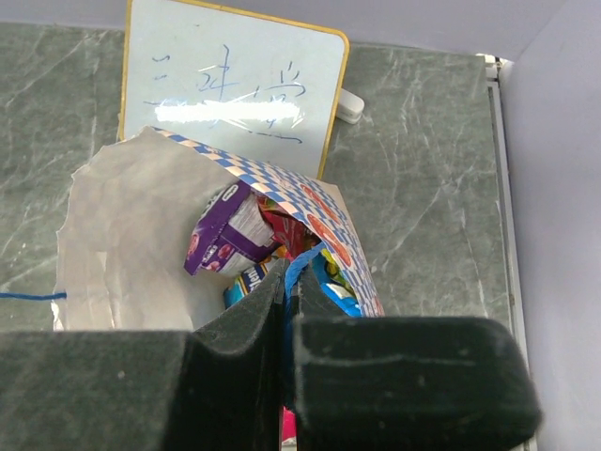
The whiteboard at column 245, row 84 to the purple packet at column 232, row 239, how far in centimetres? Number only. 22.0
will need to grip the purple packet at column 232, row 239, how wide is it
I need it in centimetres. Number only. 9.9
If you measured from the camera, would the whiteboard at column 245, row 84 or the purple packet at column 232, row 239 be closer? purple packet
